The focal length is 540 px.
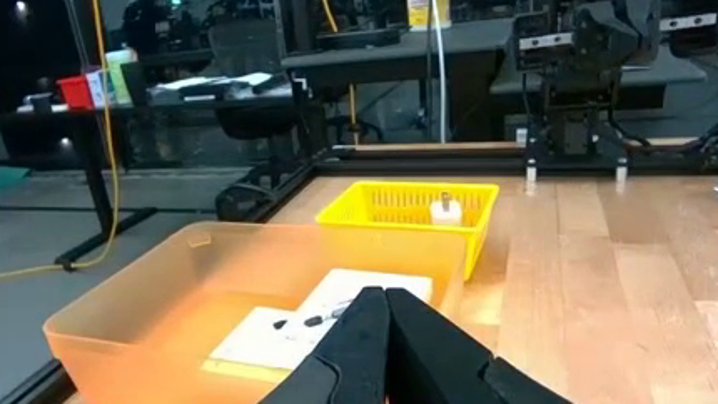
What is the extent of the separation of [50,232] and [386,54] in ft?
9.040

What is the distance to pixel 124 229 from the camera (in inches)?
119.52

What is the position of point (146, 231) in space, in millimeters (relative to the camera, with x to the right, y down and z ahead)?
(-1198, 164, 2976)

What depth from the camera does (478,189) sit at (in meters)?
0.536

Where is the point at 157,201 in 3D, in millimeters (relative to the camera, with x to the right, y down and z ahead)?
(-1317, -5, 3471)

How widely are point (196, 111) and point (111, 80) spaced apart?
0.443 metres

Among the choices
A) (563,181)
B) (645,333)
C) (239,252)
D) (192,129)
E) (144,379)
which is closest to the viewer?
(144,379)

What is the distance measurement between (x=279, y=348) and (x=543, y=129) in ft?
1.694

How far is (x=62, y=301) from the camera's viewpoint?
7.502 ft

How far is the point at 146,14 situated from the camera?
346.3 centimetres

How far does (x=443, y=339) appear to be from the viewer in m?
0.080

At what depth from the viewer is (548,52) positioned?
546mm

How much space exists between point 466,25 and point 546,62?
2.487 feet

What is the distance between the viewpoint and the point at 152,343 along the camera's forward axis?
16.38 inches

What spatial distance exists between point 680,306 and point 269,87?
1.917 meters

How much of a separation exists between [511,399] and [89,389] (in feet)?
1.177

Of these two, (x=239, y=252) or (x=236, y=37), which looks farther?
(x=236, y=37)

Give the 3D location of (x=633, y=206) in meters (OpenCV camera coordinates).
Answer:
(0.299, 0.005, 0.601)

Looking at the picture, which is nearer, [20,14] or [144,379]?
[144,379]

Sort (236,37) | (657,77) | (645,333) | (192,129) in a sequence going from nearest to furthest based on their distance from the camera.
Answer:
(645,333) < (657,77) < (236,37) < (192,129)

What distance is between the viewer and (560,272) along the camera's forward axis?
478mm

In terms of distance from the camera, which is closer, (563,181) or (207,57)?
(563,181)

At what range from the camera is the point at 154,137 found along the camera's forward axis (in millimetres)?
3931
